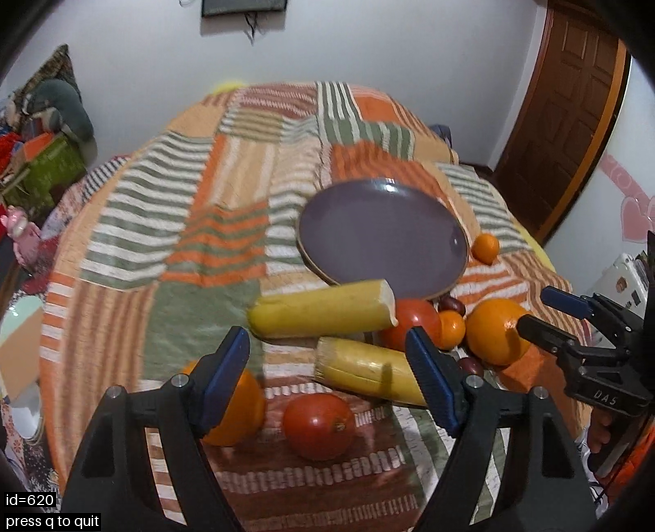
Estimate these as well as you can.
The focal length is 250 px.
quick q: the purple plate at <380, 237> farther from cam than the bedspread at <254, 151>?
No.
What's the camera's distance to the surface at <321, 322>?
6.6 inches.
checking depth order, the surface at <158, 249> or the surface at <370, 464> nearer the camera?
The surface at <370, 464>.
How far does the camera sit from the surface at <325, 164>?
14.6 inches.
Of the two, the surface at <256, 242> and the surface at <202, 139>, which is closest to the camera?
The surface at <256, 242>.
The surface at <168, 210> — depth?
10.8 inches.
